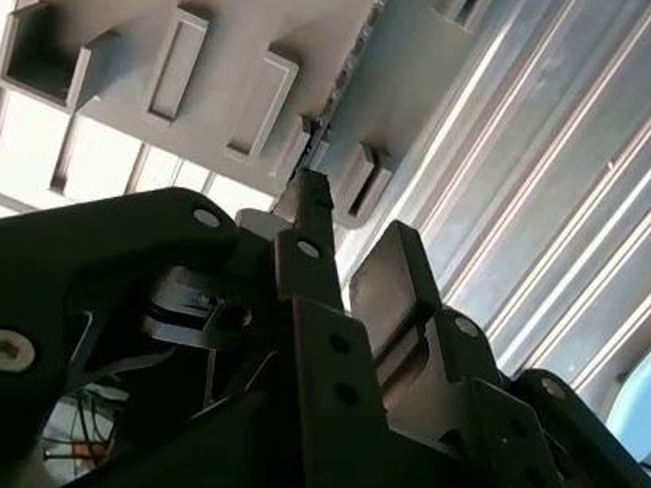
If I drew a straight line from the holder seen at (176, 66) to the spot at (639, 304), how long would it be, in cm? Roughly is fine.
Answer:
31 cm
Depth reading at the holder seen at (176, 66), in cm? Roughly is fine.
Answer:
31 cm
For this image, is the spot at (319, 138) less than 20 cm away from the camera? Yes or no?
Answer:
no
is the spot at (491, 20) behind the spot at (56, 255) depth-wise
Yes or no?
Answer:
yes
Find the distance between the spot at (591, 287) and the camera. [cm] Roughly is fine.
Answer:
39 cm
